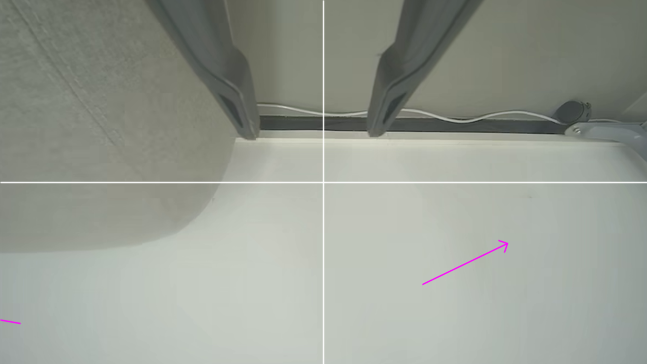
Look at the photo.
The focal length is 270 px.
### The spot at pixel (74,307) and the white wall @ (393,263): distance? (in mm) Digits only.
481

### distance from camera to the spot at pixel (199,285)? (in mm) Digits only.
416

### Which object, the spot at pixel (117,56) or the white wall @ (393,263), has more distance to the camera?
white wall @ (393,263)

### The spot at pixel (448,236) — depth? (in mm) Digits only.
502

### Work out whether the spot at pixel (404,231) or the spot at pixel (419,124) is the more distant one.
spot at pixel (419,124)

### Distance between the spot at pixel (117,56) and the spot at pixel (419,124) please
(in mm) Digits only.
616

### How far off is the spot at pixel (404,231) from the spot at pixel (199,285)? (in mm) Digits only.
350

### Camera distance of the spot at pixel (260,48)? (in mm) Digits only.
467

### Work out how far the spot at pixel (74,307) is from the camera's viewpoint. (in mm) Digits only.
378

